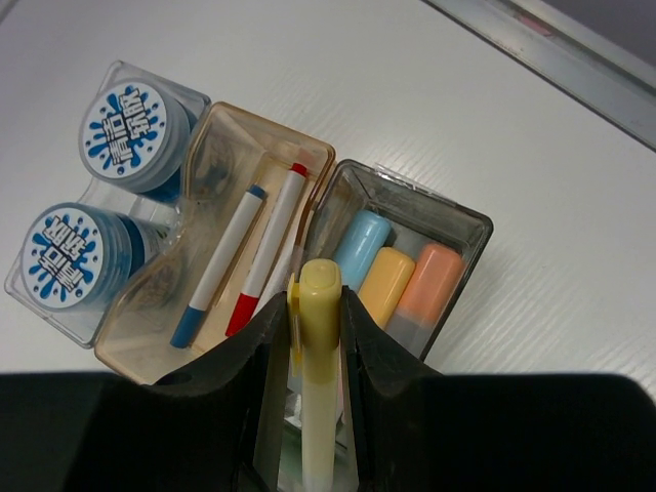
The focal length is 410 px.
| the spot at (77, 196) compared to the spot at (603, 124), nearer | spot at (603, 124) |
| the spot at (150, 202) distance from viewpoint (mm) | 308 |
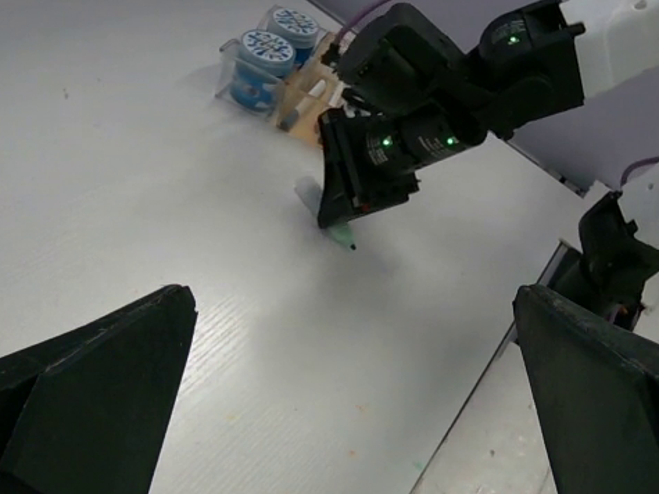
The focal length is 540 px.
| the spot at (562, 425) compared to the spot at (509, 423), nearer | spot at (562, 425) |
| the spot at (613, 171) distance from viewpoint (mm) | 776 |
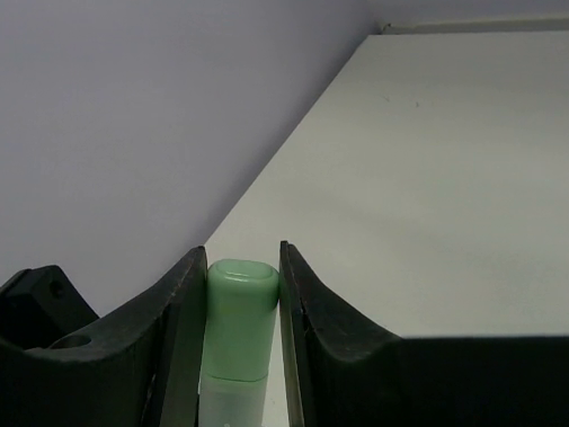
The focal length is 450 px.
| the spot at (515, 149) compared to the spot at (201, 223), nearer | spot at (515, 149) |
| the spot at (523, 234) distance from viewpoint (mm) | 415 |
